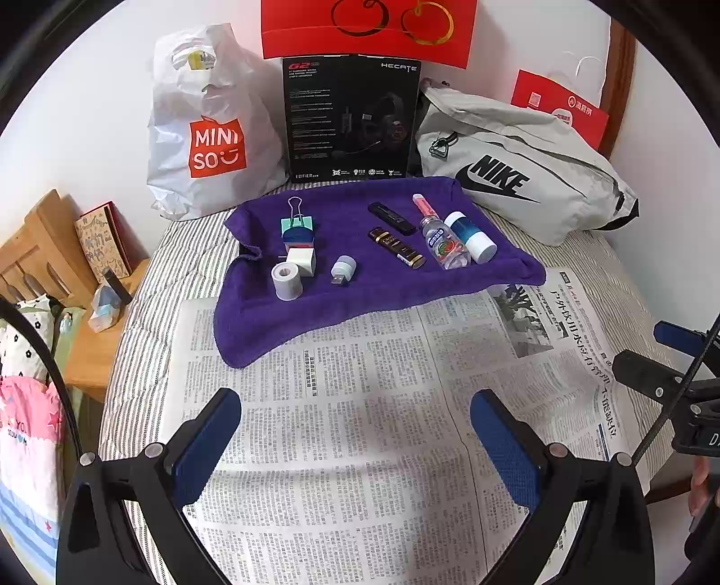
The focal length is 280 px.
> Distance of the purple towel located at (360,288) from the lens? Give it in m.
I'd say 0.263 meters.
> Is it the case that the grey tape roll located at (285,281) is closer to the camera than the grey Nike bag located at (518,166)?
Yes.
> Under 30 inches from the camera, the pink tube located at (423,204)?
Yes.
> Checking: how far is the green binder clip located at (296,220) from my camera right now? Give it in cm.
It's 34.7 centimeters away.
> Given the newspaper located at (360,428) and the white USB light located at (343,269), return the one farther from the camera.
The white USB light is the farther one.
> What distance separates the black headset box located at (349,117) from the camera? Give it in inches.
Around 14.1 inches.
